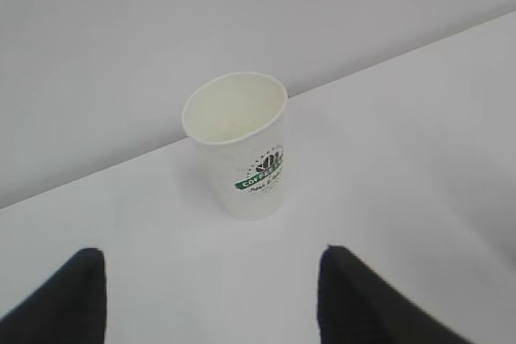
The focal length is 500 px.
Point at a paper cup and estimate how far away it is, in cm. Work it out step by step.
Position in the image: (232, 118)
Opposite edges: (231, 214), (236, 72)
Size in the image = √((236 − 231)² + (214 − 72)²) = 142 px
Real size ≈ 12.8 cm
Distance = focal length × real size ÷ size in the image = 500 × 12.8 ÷ 142 = 45.1 cm
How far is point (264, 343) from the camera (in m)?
0.380
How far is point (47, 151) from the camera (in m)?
0.546
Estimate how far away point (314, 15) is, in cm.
53.9
